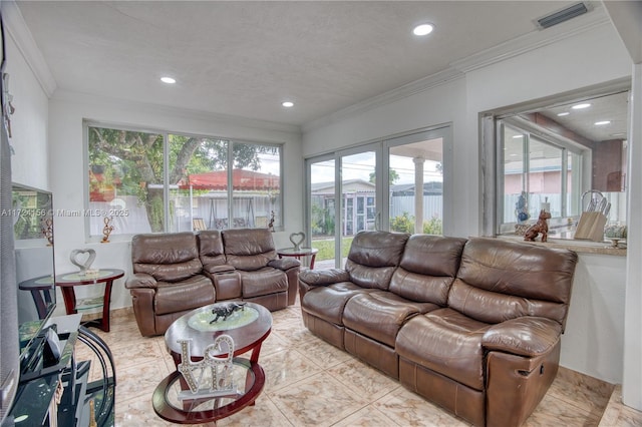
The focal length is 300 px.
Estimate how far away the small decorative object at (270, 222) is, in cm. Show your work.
Edges: (272, 210), (270, 231)
Real size ≈ 36.8 cm
Apparent size = √((272 − 270)² + (231 − 210)²) = 21 px
Depth = focal length × real size / apparent size = 300 × 36.8 / 21 = 525.7 cm
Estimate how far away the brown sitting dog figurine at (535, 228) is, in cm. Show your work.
Edges: (545, 210), (540, 241)
Real size ≈ 26.8 cm
Apparent size = √((545 − 540)² + (241 − 210)²) = 31 px
Depth = focal length × real size / apparent size = 300 × 26.8 / 31 = 259.4 cm
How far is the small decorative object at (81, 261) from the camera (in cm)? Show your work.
Edges: (69, 257), (96, 257)
Real size ≈ 30.2 cm
Apparent size = 96 − 69 = 27 px
Depth = focal length × real size / apparent size = 300 × 30.2 / 27 = 335.6 cm
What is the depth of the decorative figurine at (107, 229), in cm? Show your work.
Edges: (109, 216), (106, 243)
Real size ≈ 34.0 cm
Apparent size = √((109 − 106)² + (243 − 216)²) = 27 px
Depth = focal length × real size / apparent size = 300 × 34.0 / 27 = 377.8 cm
